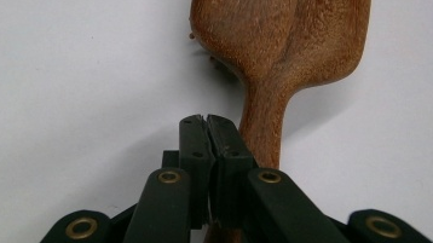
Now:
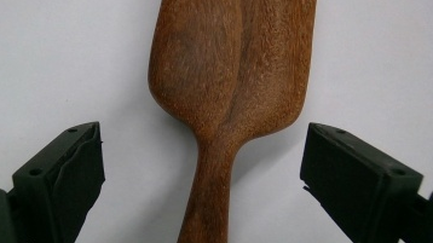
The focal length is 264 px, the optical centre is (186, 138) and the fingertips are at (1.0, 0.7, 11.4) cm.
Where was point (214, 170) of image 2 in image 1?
[266, 114]
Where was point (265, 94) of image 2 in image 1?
[325, 35]
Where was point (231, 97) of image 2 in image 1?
[288, 34]
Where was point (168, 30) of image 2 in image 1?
out of view
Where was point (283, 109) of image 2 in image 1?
[343, 54]
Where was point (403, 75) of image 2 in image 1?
out of view
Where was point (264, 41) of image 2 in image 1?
out of view
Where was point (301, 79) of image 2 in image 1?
[362, 24]
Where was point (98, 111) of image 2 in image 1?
[126, 52]
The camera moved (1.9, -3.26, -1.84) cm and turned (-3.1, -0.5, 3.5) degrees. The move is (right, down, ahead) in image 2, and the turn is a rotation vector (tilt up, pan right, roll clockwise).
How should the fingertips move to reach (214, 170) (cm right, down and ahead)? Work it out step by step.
In image 1: (266, 114)
Lens distortion: small
Without the rotation = (266, 114) rotated by (3.1, 0.5, -3.5) degrees = (267, 94)
Parallax in y = 94 - 170 = -76 px
Pixels from centre = 94 - 138 = -44 px
Depth = (focal length * move down - pixels from centre * move ahead) / parallax = (264 * (-3.26) - (-44) * (-1.84)) / (-76) = (-860.64 - 80.96) / (-76) = -941.6 / (-76) = 12.4 cm
Right of the camera = (x - centre x) * depth / focal length = (214 - 186) * 12.4 / 264 = 1.3 cm
Down from the camera = (y - centre y) * depth / focal length = (170 - 138) * 12.4 / 264 = 1.5 cm
From the fingertips = (right, down, depth) - fingertips = (1.3, 1.5, 12.4) - (1.0, 0.7, 11.4) = (0.3, 0.8, 1.0) cm
If I closed now, would that point be between the fingertips? maybe
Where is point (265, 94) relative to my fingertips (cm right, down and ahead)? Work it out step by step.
In image 1: (325, 35)
Lens distortion: small
Without the rotation = (325, 35) rotated by (3.1, 0.5, -3.5) degrees = (324, 9)
Parallax in y = 9 - 94 = -85 px
Pixels from centre = 9 - 138 = -129 px
Depth = (focal length * move down - pixels from centre * move ahead) / parallax = (264 * (-3.26) - (-129) * (-1.84)) / (-85) = (-860.64 - 237.36) / (-85) = -1098 / (-85) = 12.9 cm
Right of the camera = (x - centre x) * depth / focal length = (265 - 186) * 12.9 / 264 = 3.9 cm
Down from the camera = (y - centre y) * depth / focal length = (94 - 138) * 12.9 / 264 = -2.1 cm
From the fingertips = (right, down, depth) - fingertips = (3.9, -2.1, 12.9) - (1.0, 0.7, 11.4) = (2.9, -2.8, 1.5) cm
If I closed now, would that point be between the fingertips? no
